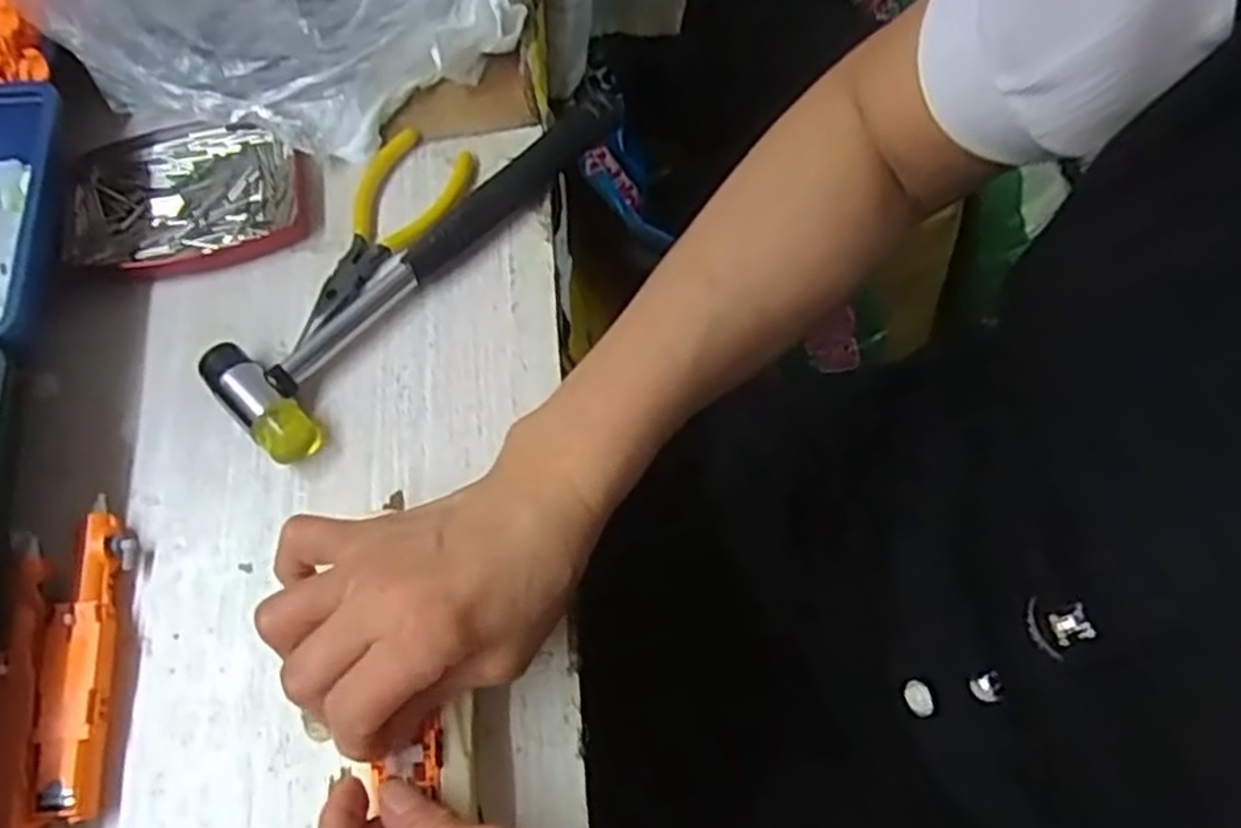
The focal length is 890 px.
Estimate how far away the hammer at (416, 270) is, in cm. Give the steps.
Opposite edges: (217, 400), (621, 115)
Actual size across the view ~ 22.9 cm
Size in pixels = sqrt((621 - 217)**2 + (400 - 115)**2) = 494 px
Depth = focal length * actual size / size in pixels = 890 * 22.9 / 494 = 41.3 cm
